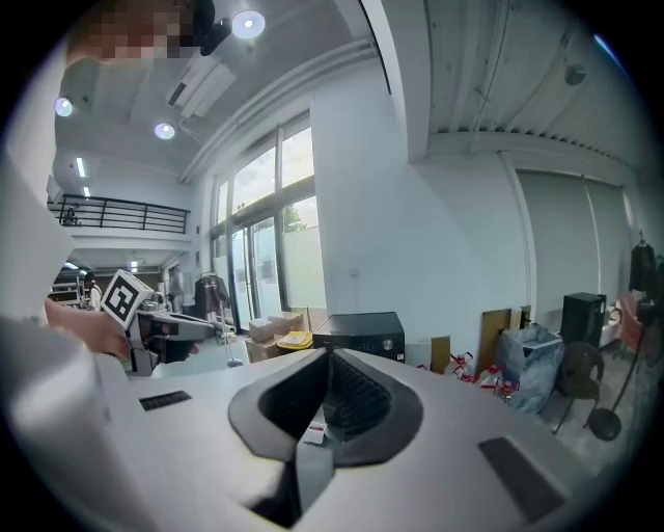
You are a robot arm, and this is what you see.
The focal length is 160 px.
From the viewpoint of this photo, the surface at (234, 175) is 135.6 inches away.
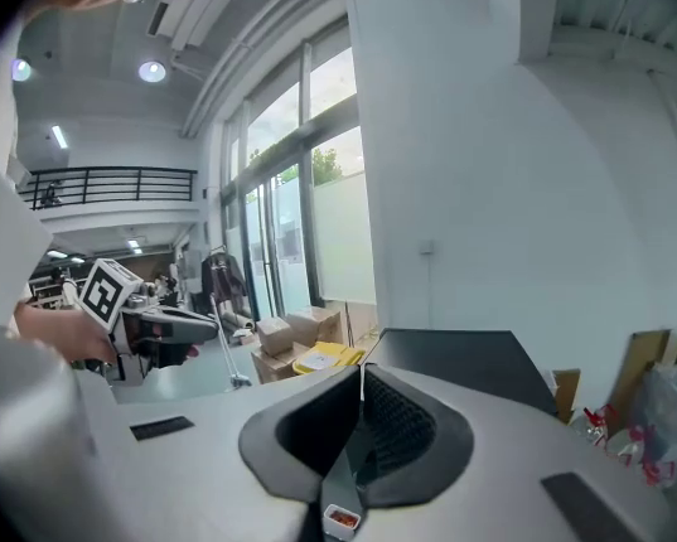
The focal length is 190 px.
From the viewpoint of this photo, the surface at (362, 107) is 47.4 inches away.
